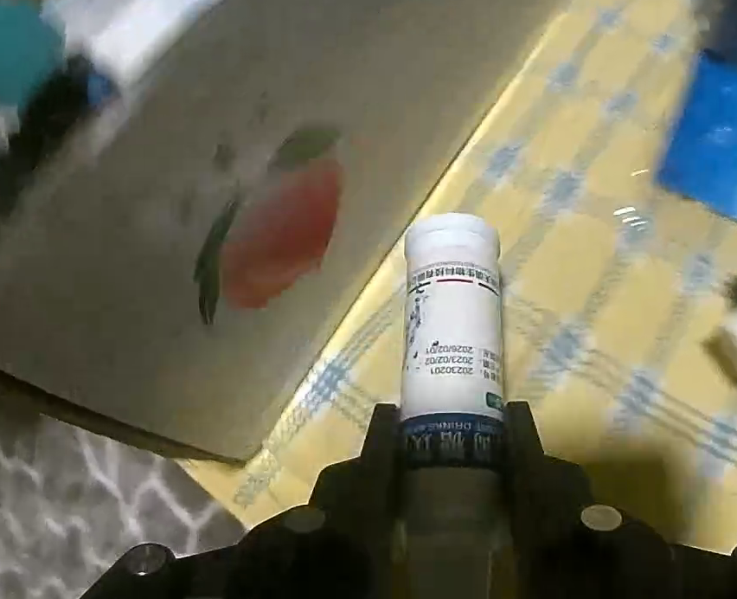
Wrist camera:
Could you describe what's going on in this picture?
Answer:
A black two-jawed gripper is positioned around a white cylindrical container with printed labels and a dark blue band. Beneath it is a yellow surface with a blue-grey plaid pattern, and to the left is a greyish-brown panel decorated with a red fruit-like shape and green leaves. A bright blue item sits at the right edge, and a grey and white patterned surface shows at the lower left.
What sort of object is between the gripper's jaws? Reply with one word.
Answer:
Tube
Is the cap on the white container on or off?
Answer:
It's on
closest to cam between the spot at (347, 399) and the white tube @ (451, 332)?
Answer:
the white tube @ (451, 332)
